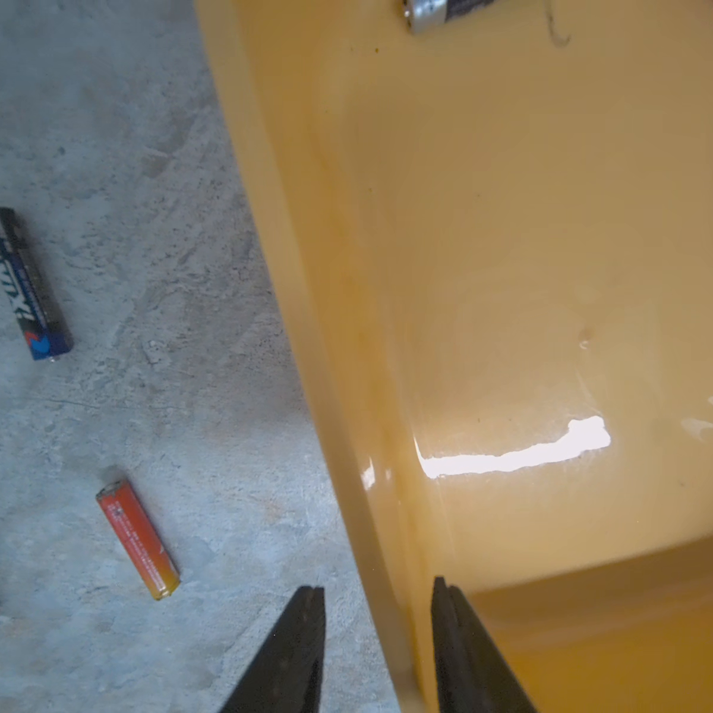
Figure out whether the orange-red battery at (116, 498) lies left or right of the hand.

left

Depth reading at the orange-red battery at (116, 498)? Roughly is fine.

0.14 meters

How far forward of the tool tip is the shallow yellow plastic storage box at (640, 432), along the tool axis? Roughly is fine.

0.05 meters

